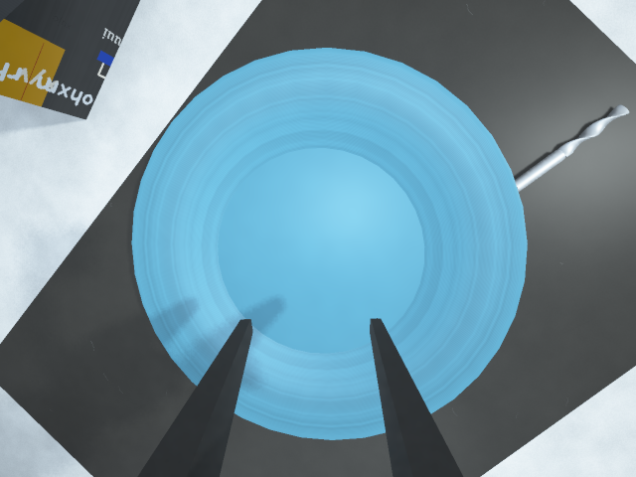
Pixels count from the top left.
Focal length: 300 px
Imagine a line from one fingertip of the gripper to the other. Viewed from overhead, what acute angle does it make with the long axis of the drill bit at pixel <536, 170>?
approximately 38°

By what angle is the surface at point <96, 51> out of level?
approximately 90°

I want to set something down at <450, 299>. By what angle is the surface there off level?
approximately 20°

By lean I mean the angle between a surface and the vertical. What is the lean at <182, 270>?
approximately 69°

